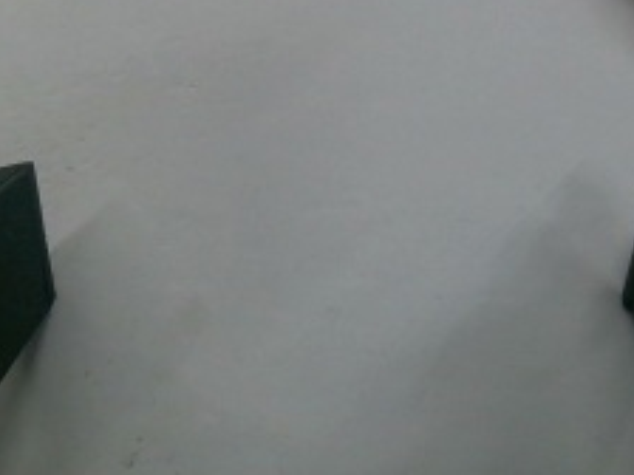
- which is deeper pixel (125, 417) or pixel (485, 49)
Format: JSON
- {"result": "pixel (485, 49)"}
- distance from camera to pixel (120, 368) (inches)? Format: JSON
- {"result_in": 3.6}
- Tell me the distance from the camera to pixel (60, 162). In inches, please. Format: JSON
- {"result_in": 4.2}
